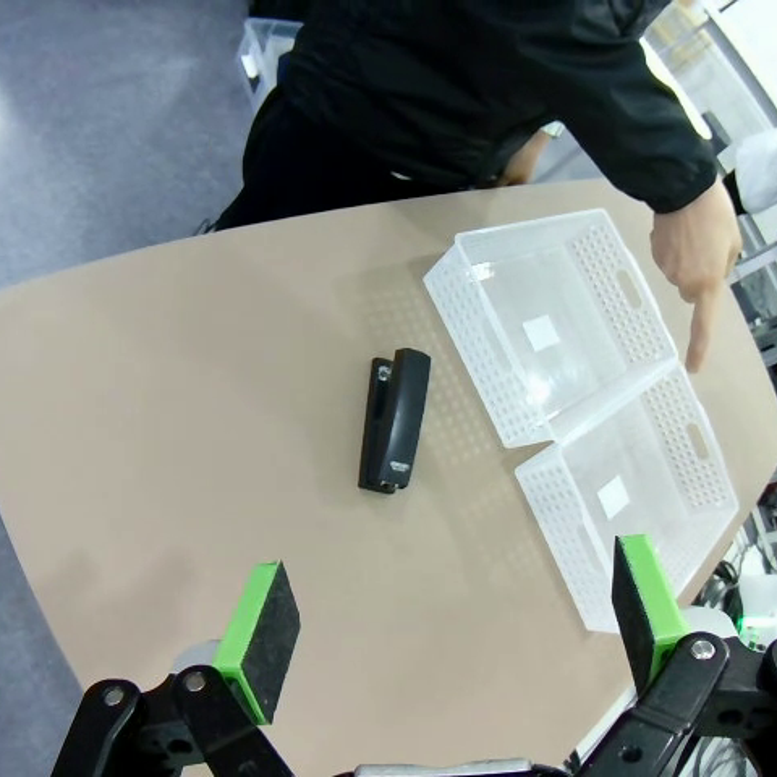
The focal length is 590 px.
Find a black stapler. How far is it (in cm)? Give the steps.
Pixel: (399, 384)
Edges: (386, 493), (402, 348)
Apparent size = √((402 - 386)² + (493 - 348)²) = 146 px
True size ≈ 11.8 cm
Depth = focal length · true size / apparent size = 590 · 11.8 / 146 = 47.7 cm
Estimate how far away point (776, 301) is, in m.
3.375
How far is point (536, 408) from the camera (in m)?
0.514
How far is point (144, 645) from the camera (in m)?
0.351
